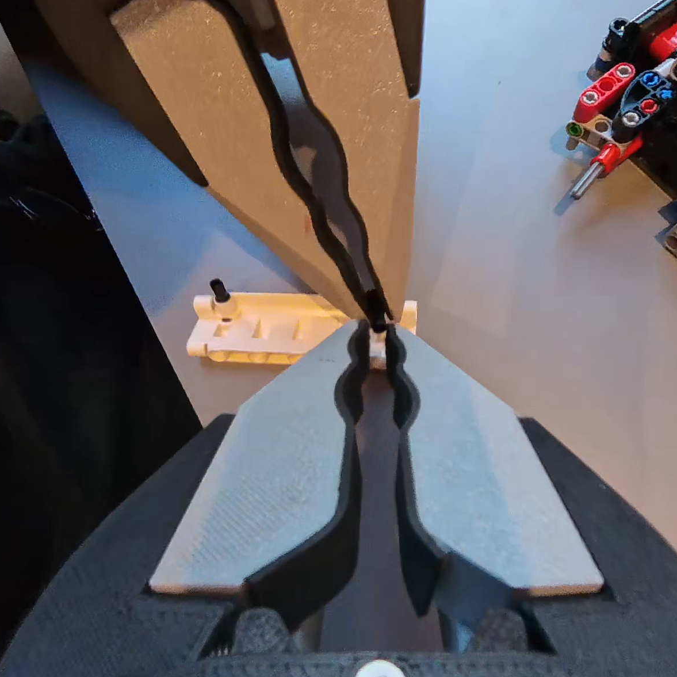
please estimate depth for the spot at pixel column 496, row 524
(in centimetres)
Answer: It's roughly 6.9 cm from the lens.
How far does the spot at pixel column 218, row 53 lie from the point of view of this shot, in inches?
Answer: The spot at pixel column 218, row 53 sits about 4.8 in away.
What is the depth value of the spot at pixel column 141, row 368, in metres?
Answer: Somewhere near 0.253 m.
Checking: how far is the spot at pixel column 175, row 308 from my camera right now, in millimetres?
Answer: 206 mm, roughly.
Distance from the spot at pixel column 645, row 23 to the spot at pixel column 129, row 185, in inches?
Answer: My estimate is 8.6 in.
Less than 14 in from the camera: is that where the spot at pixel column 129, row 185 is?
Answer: Yes
